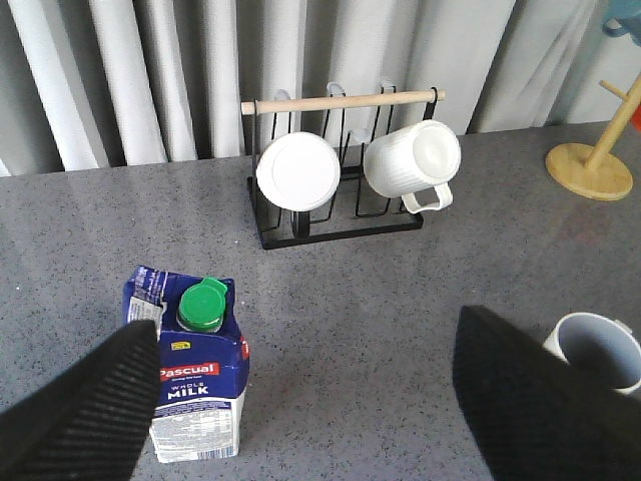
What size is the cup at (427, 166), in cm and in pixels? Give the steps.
Actual span ~ 11.8 cm
Edge pixels: (372, 187), (459, 154)
Span in the image = sqrt((459 - 372)**2 + (187 - 154)**2) = 93 px
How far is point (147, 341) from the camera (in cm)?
10.0
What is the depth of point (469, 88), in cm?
77.8
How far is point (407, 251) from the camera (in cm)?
66.9
